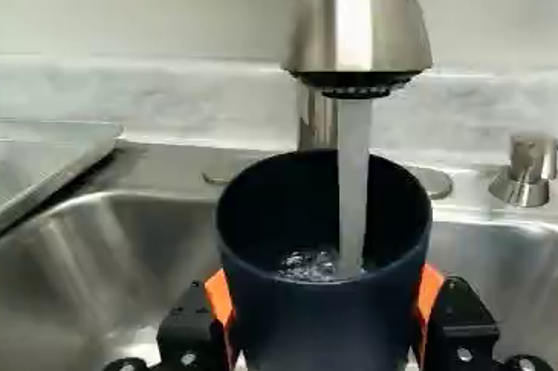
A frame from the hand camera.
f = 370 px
**What depth would a depth sensor at the camera report for the silver tap at (520, 185)? [cm]**
34.3 cm

**How long is it, the silver tap at (520, 185)? [cm]**
6.7 cm

